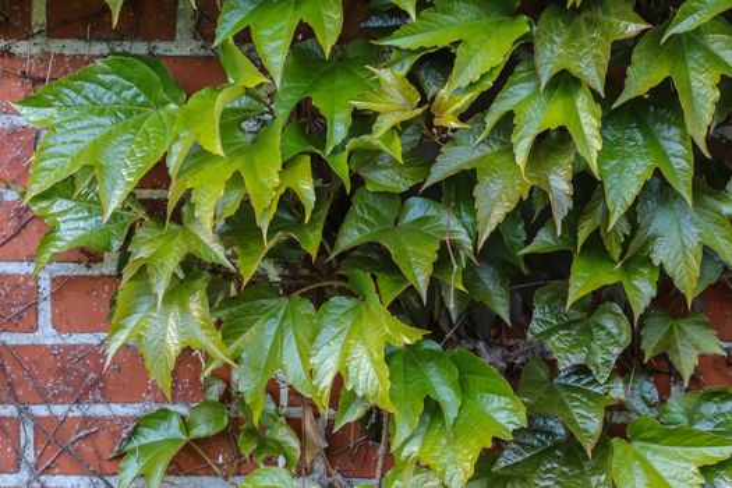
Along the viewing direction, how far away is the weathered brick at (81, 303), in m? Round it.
roughly 1.3 m
